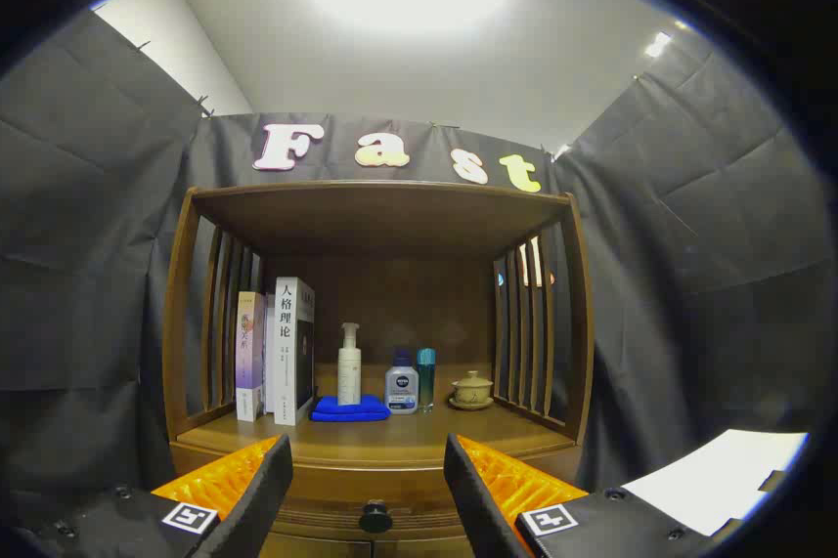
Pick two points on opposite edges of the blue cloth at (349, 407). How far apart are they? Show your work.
Actual size ≈ 12.3 cm
Edge pixels: (313, 410), (385, 406)
Apparent size = √((385 - 313)² + (410 - 406)²) = 72 px
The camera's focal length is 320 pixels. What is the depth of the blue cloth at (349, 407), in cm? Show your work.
Distance = focal length · actual size / apparent size = 320 · 12.3 / 72 = 54.7 cm
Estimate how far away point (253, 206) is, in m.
0.44
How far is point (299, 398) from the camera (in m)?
0.50
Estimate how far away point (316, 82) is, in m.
1.70
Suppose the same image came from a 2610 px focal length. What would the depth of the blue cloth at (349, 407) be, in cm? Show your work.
Distance = focal length · actual size / apparent size = 2610 · 12.3 / 72 = 445.9 cm
